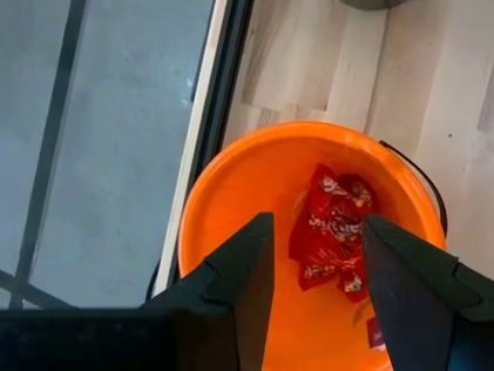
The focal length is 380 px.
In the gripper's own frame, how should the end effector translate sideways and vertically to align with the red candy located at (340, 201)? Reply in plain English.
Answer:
Aligning the claw with the red candy located at (340, 201) in the tool frame takes 3.6cm right and 8.2cm down.
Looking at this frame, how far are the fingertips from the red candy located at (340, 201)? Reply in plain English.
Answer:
Straight-line range from the fingertips to the red candy: 21.1cm.
